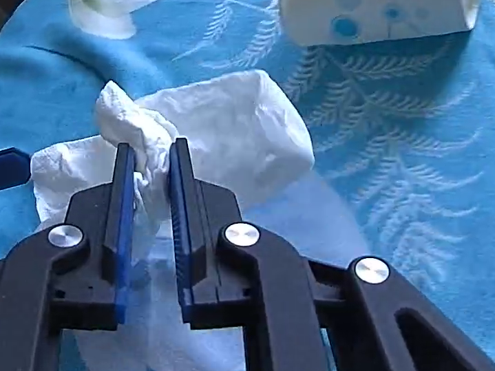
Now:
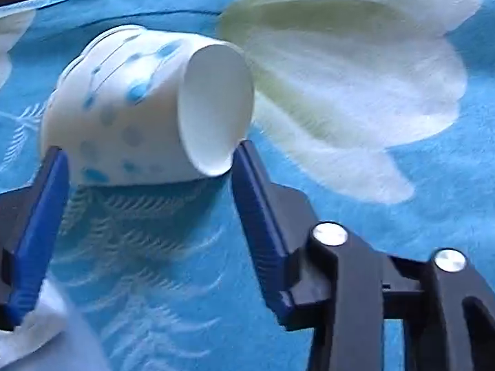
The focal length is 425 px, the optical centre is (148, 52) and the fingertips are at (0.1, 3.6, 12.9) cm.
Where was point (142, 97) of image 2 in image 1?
out of view
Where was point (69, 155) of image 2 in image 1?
[317, 7]
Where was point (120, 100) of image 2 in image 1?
out of view
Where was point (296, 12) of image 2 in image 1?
out of view
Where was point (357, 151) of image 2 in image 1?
out of view
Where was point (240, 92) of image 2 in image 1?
out of view
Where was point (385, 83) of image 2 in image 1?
out of view
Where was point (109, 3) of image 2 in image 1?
out of view
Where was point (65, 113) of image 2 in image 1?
out of view
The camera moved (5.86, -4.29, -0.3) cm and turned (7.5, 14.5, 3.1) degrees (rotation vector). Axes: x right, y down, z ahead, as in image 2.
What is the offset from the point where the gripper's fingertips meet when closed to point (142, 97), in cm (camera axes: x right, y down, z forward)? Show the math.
Same point in image 1: out of view, so can't triangulate
Depth by eye ≈ 15.0 cm
Right of the camera = (x − centre x) × depth ÷ focal length = (142 − 148) × 15.0 ÷ 425 = -0.2 cm
Down from the camera = (y − centre y) × depth ÷ focal length = (97 − 52) × 15.0 ÷ 425 = 1.6 cm
From the fingertips = (right, down, depth) − fingertips = (-0.2, 1.6, 15.0) − (0.1, 3.6, 12.9) = (-0.3, -2.0, 2.1) cm
If I closed now, would that point be between the fingertips? no
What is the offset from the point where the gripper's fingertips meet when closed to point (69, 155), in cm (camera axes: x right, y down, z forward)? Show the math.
Same point in image 1: (317, 7)
Lens distortion: too large to triangulate
Depth by eye ≈ 17.1 cm
Right of the camera ≈ -3.3 cm
Down from the camera ≈ 4.3 cm
From the fingertips = (right, down, depth) − fingertips = (-3.3, 4.3, 17.1) − (0.1, 3.6, 12.9) = (-3.4, 0.7, 4.2) cm
If I closed now, would that point be between the fingertips? no
